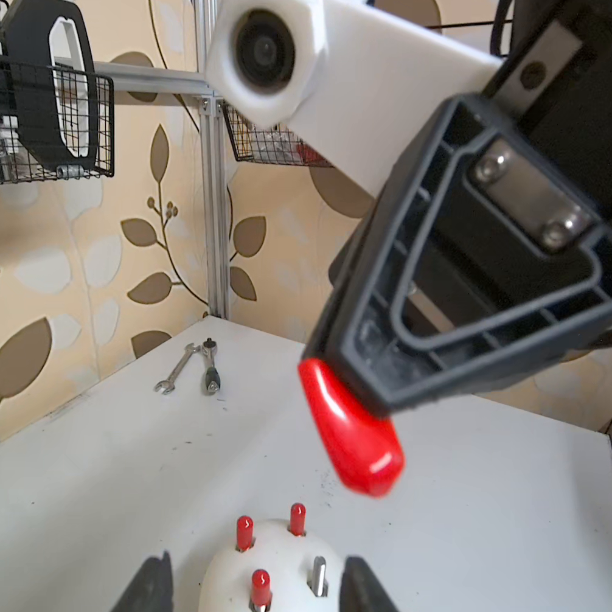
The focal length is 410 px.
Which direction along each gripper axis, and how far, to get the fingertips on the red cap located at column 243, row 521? left: 0.009 m; down: 0.146 m; forward: 0.142 m
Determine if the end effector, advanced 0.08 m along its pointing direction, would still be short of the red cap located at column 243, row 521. yes
